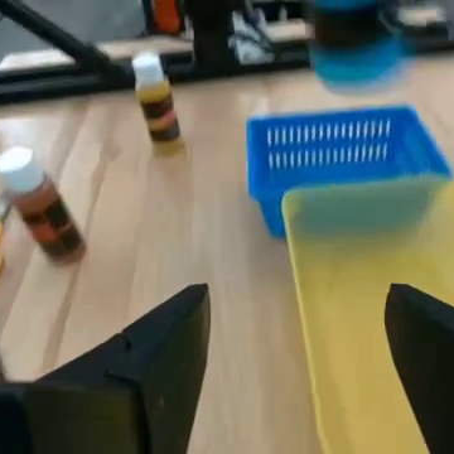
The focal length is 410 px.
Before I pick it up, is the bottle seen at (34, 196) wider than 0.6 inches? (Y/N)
Y
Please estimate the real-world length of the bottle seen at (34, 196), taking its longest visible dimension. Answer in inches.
about 3.9 inches
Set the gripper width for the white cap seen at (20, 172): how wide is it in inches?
about 1.0 inches
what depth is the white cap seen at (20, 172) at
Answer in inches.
about 11.1 inches
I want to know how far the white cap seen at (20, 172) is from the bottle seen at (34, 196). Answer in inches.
about 0.8 inches
